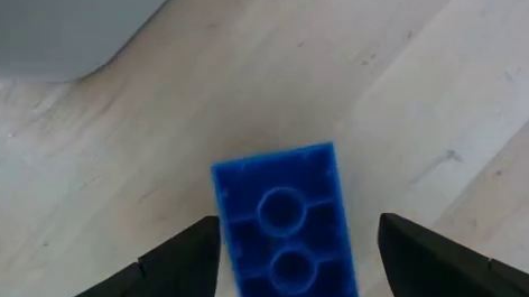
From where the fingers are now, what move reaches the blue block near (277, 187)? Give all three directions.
left 7 mm; up 17 mm; back 10 mm
